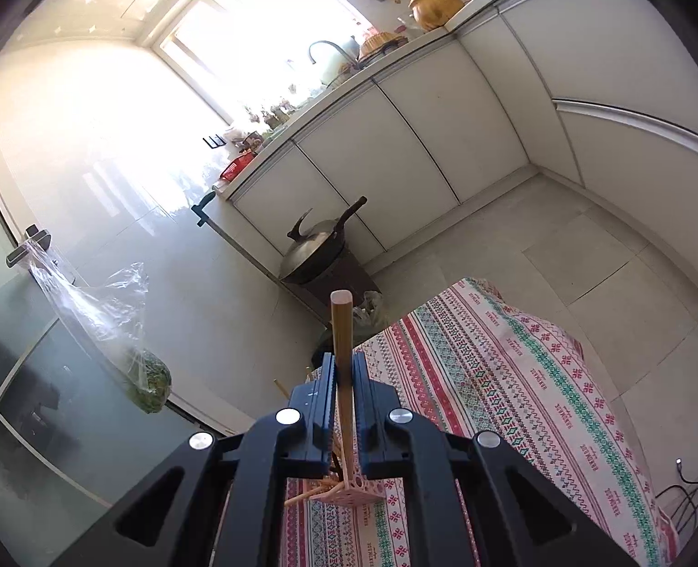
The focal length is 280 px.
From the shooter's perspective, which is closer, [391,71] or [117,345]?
[117,345]

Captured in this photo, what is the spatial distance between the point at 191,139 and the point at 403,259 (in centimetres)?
124.6

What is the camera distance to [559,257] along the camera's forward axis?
697mm

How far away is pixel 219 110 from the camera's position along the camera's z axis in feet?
4.86

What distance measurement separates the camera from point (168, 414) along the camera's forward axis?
0.44 meters

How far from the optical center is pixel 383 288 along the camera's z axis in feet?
4.09

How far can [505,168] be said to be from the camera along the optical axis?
3.346ft

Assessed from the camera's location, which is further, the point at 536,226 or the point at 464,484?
the point at 536,226

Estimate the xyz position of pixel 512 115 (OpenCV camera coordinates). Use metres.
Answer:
(0.655, -0.679, 0.837)

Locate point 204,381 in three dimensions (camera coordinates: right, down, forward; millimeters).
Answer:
(-383, 258, 643)

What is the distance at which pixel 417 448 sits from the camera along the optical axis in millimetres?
64

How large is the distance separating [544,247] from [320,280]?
808mm

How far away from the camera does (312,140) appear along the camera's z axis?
1010mm

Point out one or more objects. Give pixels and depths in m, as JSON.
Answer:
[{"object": "patterned tablecloth", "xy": [510, 402], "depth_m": 0.315}, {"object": "pink holder", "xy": [359, 491], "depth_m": 0.293}]

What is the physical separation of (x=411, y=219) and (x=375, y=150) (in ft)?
1.11

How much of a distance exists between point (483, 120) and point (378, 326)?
3.055 ft

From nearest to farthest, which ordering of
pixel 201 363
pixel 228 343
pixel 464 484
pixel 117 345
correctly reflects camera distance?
pixel 464 484 → pixel 117 345 → pixel 201 363 → pixel 228 343

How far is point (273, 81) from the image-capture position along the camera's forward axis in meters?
1.37
